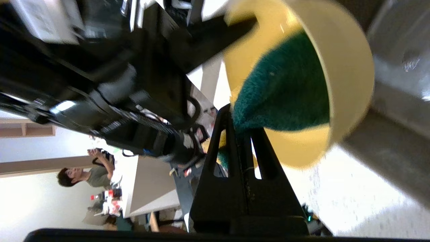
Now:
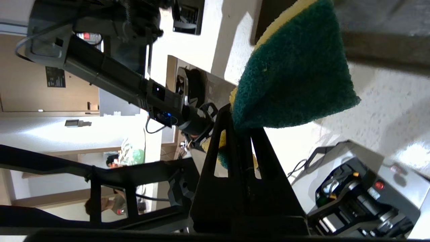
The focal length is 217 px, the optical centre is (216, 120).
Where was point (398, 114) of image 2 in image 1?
out of view
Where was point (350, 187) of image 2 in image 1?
hidden
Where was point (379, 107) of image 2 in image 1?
out of view
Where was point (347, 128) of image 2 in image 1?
out of view
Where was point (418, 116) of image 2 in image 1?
out of view
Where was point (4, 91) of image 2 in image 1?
out of view
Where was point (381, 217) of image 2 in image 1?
out of view
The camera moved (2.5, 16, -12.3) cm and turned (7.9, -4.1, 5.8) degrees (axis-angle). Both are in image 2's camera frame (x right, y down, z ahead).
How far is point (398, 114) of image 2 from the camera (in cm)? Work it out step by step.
Match in image 1: out of view, so can't triangulate
Depth ≈ 24.9 cm
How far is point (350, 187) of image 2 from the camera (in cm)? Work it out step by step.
Match in image 1: hidden, so can't triangulate
Depth ≈ 93.2 cm
